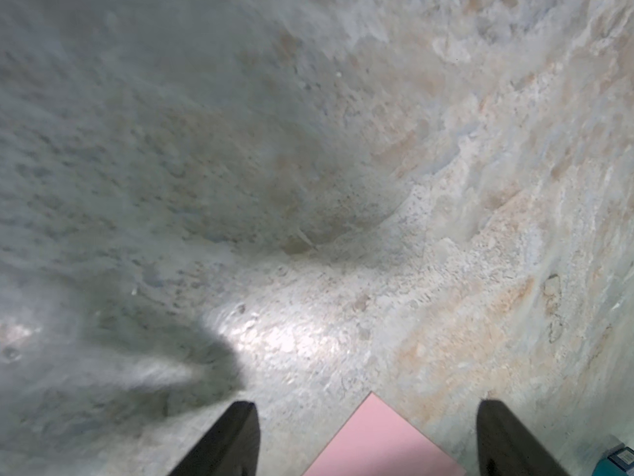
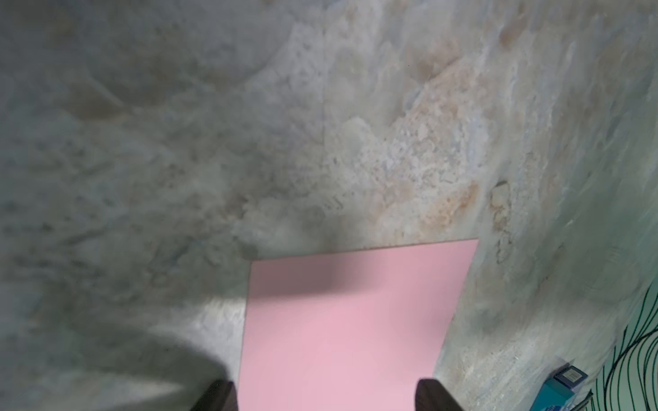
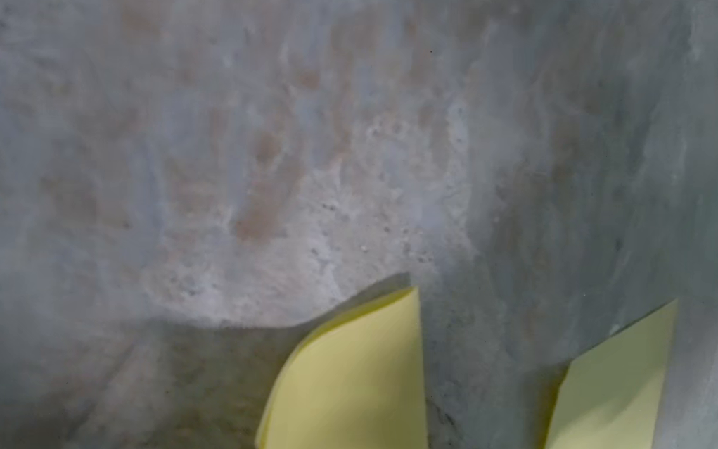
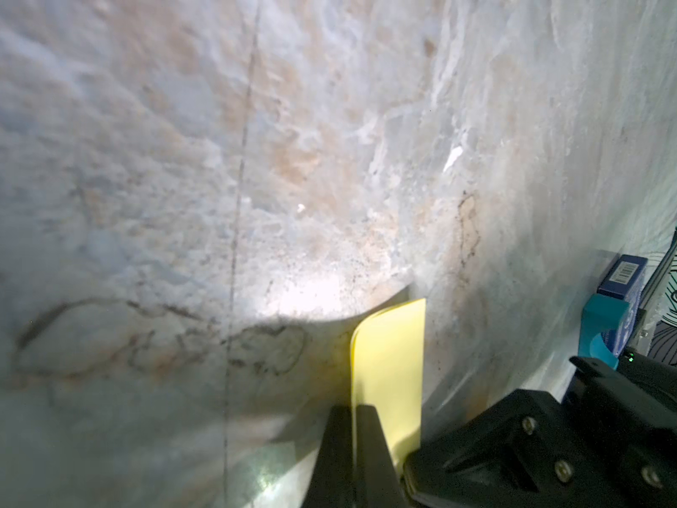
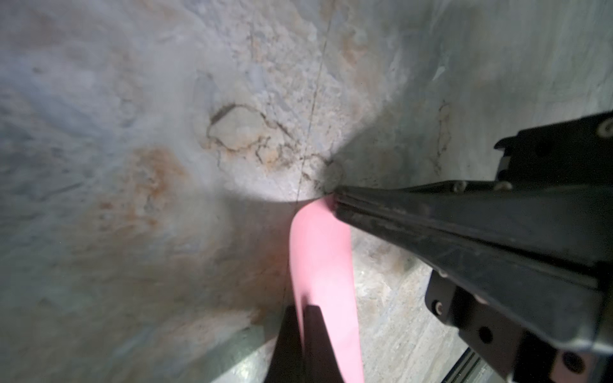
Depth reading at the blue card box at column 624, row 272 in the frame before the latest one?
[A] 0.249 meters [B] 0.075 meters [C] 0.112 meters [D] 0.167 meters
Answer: [A] 0.249 meters
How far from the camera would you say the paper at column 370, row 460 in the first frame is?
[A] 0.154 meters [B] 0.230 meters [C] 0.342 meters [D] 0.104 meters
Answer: [A] 0.154 meters
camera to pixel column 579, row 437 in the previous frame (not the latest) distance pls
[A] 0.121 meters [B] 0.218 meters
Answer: [A] 0.121 meters
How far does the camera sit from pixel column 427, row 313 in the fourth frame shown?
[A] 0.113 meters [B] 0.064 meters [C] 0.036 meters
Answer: [A] 0.113 meters
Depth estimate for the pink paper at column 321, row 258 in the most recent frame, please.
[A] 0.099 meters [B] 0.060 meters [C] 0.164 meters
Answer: [A] 0.099 meters
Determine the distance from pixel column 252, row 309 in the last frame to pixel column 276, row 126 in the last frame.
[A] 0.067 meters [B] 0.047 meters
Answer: [A] 0.067 meters
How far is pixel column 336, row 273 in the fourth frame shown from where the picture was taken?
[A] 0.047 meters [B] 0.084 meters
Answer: [B] 0.084 meters
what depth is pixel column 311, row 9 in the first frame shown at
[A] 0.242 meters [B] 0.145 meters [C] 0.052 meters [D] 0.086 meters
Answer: [D] 0.086 meters
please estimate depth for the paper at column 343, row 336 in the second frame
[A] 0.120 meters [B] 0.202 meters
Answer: [A] 0.120 meters
